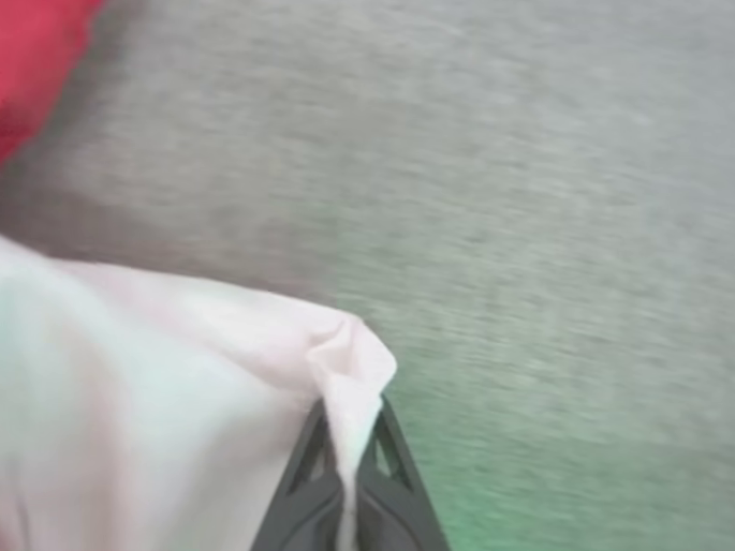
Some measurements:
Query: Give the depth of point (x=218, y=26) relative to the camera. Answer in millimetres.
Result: It's 129 millimetres away.
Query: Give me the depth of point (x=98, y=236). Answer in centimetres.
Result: 11 centimetres from the camera.
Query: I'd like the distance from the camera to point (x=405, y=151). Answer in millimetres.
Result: Around 127 millimetres.
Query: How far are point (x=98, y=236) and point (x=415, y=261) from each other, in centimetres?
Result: Approximately 7 centimetres.
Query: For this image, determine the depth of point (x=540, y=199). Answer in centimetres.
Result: The depth is 13 centimetres.
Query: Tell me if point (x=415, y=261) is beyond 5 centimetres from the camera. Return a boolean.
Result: true
